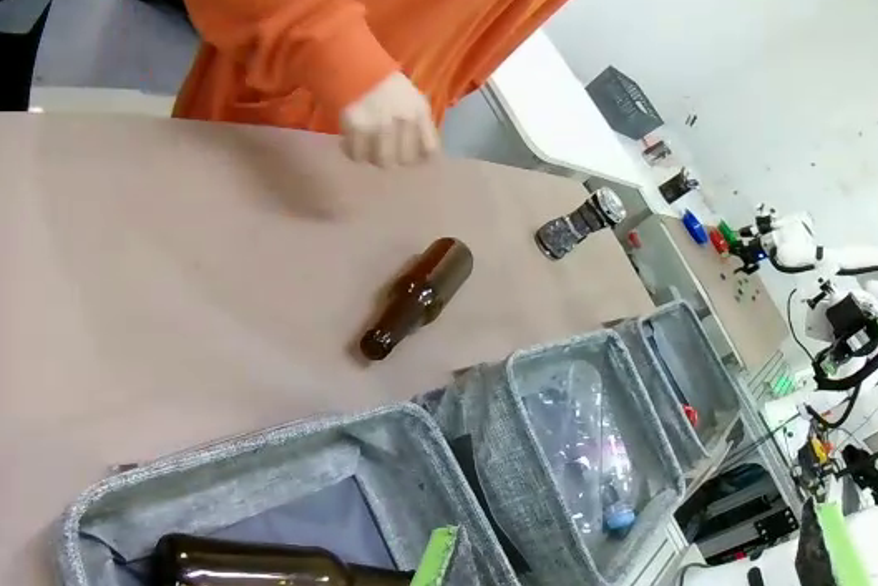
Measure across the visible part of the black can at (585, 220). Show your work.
Physical size ≈ 14.1 cm
Edge pixels: (541, 249), (620, 198)
Size in the image = sqrt((620 - 541)^2 + (249 - 198)^2) = 94 px
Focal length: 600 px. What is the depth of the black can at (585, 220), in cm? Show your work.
Distance = focal length * physical size / size in the image = 600 * 14.1 / 94 = 90.0 cm
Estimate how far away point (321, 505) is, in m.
0.414
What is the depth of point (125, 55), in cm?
147.7
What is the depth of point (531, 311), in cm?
78.3
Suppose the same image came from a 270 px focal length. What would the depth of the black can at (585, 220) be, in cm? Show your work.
Distance = focal length * physical size / size in the image = 270 * 14.1 / 94 = 40.5 cm
